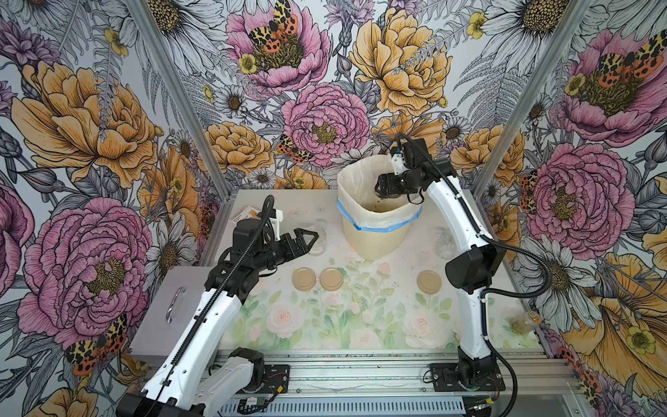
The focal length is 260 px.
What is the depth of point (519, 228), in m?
0.99
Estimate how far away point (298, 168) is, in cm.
117.9
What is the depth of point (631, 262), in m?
0.62
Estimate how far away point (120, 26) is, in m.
0.68
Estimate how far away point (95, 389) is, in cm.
60.6
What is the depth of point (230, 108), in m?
0.97
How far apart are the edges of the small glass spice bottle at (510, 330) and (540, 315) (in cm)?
9.8
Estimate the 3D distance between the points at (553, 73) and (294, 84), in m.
0.83
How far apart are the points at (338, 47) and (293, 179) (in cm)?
58.0
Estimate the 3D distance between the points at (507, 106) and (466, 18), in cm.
35.9
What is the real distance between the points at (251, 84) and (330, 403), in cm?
101.3
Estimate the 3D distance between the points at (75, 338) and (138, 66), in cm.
70.7
